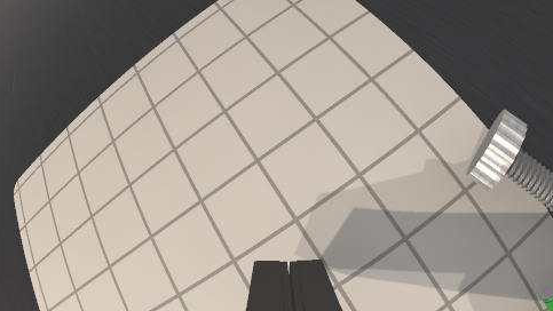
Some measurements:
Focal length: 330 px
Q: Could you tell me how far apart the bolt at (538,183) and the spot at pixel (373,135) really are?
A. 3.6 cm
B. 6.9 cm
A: B.
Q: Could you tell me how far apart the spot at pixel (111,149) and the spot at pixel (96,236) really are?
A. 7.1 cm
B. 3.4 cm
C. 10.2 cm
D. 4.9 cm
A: D.
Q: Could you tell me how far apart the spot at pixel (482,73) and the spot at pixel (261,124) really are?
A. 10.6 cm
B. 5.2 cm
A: A.
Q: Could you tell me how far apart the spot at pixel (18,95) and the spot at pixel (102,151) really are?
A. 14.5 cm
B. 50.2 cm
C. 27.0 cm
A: A.
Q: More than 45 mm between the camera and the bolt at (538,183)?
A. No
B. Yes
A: B.
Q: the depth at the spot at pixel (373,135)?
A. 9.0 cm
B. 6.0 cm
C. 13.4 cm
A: C.
